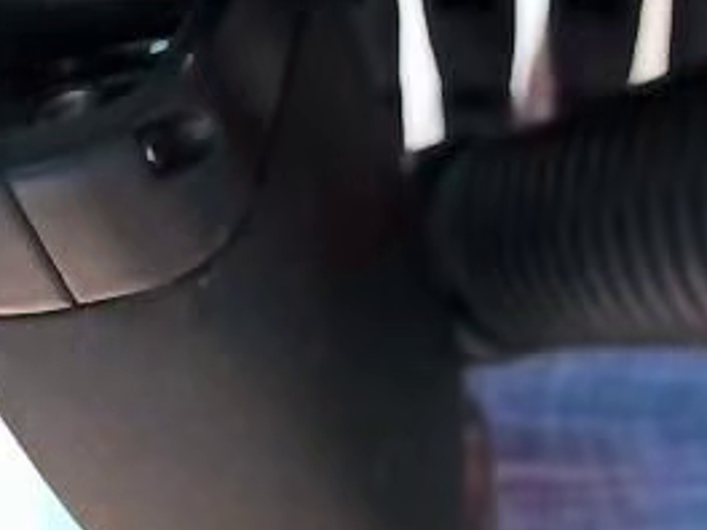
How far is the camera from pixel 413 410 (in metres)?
0.07

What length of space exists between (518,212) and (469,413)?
0.071 ft

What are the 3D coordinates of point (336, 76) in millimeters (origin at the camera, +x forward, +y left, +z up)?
(67, 1, 16)

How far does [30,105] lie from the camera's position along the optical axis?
0.06 m

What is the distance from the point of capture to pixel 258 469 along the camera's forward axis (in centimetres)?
7.0

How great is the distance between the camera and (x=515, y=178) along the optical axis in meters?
0.08

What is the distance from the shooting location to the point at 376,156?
0.07m

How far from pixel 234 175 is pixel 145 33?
1.2cm

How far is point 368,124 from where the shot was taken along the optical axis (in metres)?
0.07

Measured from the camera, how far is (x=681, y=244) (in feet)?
0.22

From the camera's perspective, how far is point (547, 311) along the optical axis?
0.252 feet

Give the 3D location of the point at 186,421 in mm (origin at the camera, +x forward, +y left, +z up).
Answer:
(68, 13, -12)

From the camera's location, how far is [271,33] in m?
0.06

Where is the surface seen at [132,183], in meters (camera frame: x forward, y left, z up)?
(0.057, 0.014, 0.005)
